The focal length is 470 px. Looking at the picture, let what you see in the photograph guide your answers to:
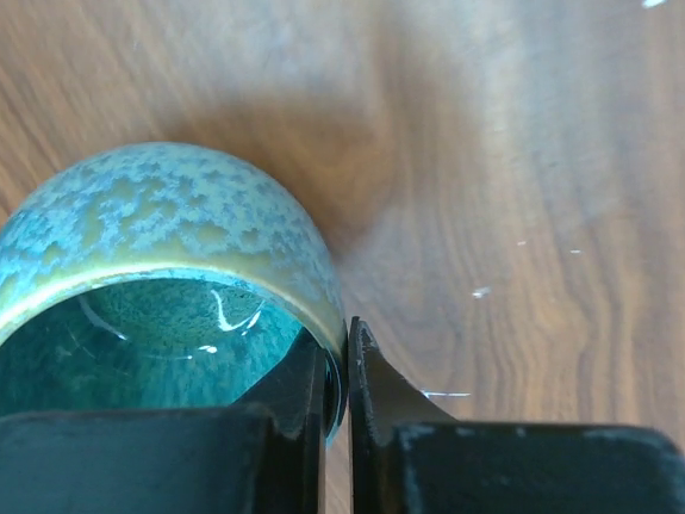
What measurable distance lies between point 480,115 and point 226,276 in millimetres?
120

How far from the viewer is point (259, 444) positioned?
0.038 m

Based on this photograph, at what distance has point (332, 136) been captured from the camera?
182mm

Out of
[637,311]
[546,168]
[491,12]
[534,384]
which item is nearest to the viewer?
[491,12]

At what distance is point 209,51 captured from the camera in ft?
0.564

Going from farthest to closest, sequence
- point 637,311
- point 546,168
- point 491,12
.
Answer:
point 637,311, point 546,168, point 491,12

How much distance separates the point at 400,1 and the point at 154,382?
15.7 centimetres

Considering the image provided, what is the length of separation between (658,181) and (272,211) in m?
0.152

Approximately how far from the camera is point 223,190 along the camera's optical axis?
112 mm

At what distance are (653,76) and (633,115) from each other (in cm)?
1.3

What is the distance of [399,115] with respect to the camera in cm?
17.6

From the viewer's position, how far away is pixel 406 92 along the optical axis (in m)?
0.172

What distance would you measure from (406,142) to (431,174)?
1.6 cm

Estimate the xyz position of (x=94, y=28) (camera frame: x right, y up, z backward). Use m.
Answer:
(-0.090, 0.083, -0.172)

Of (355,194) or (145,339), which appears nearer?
(145,339)

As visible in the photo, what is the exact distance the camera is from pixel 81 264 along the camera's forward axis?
0.093 m

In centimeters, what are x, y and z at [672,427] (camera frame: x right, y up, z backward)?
(16.8, -8.7, -23.4)

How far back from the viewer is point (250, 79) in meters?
0.175

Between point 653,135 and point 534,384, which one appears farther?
point 534,384

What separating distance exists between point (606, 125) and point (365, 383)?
142mm

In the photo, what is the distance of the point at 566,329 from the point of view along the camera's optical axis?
0.212m

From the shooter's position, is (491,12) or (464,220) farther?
(464,220)

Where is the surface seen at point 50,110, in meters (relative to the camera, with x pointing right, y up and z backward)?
(-0.117, 0.058, -0.187)
